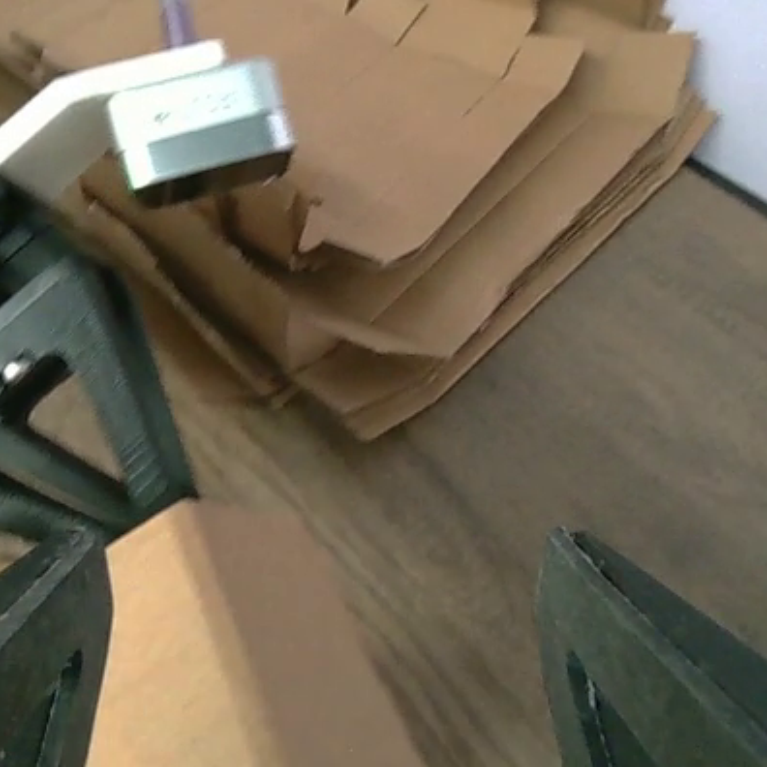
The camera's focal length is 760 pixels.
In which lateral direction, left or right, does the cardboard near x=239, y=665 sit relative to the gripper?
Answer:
Left.
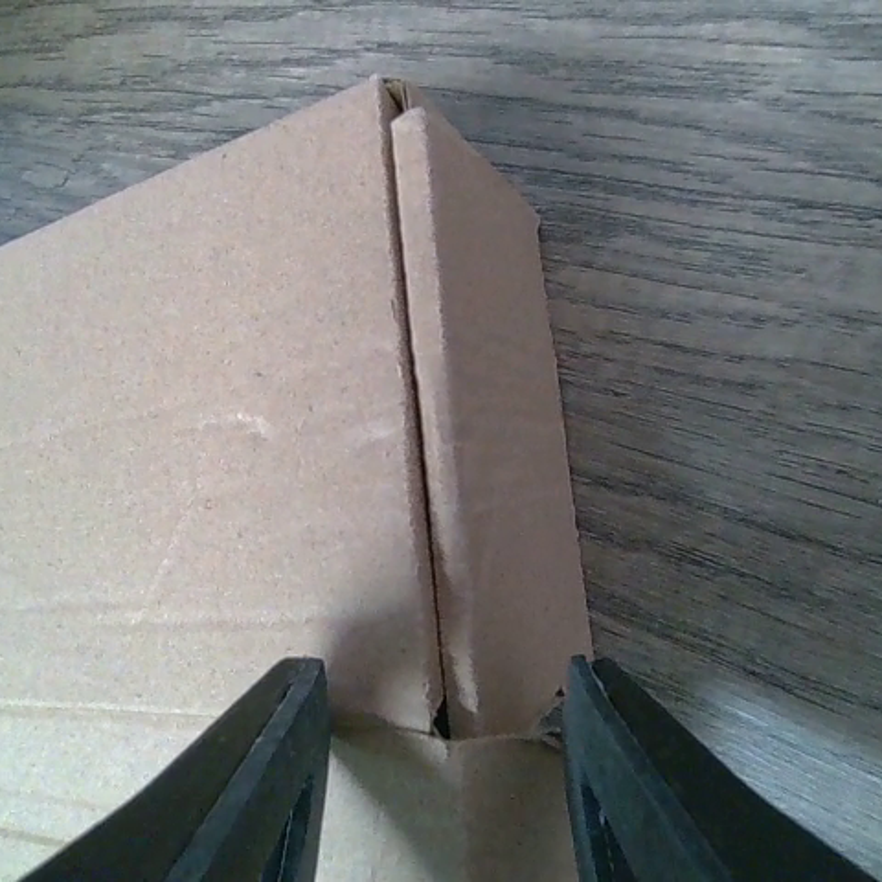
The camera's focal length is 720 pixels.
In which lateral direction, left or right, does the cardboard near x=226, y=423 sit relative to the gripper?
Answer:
Left.
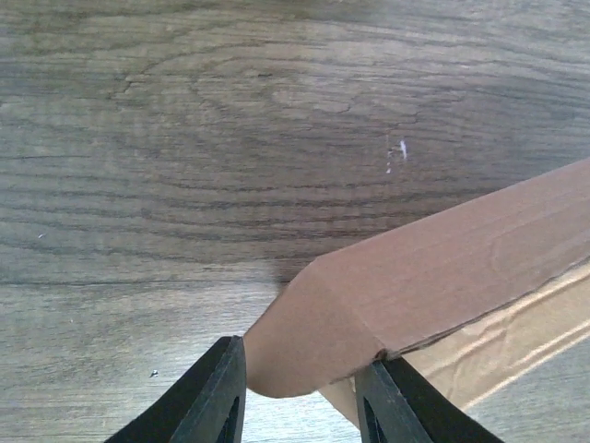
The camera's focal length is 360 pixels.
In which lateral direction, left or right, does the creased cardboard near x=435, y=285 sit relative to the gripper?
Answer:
Right.
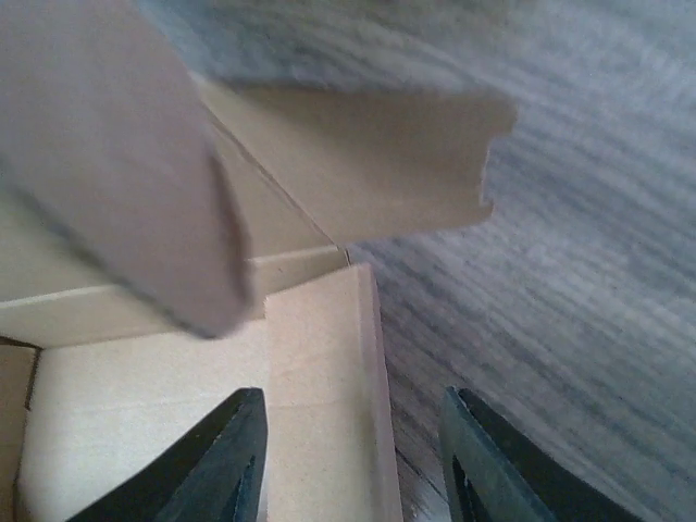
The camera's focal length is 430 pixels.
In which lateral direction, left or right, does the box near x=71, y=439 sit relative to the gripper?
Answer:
Left.
